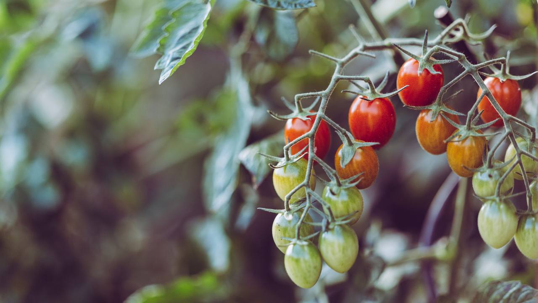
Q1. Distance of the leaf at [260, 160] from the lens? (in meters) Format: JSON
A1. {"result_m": 0.429}

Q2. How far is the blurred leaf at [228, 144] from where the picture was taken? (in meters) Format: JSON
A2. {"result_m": 0.524}

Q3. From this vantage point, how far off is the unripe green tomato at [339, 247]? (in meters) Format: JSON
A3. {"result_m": 0.348}

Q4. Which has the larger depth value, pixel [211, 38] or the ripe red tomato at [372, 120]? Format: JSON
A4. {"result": "pixel [211, 38]"}

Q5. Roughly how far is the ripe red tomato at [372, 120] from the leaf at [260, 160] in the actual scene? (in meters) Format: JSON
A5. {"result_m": 0.088}

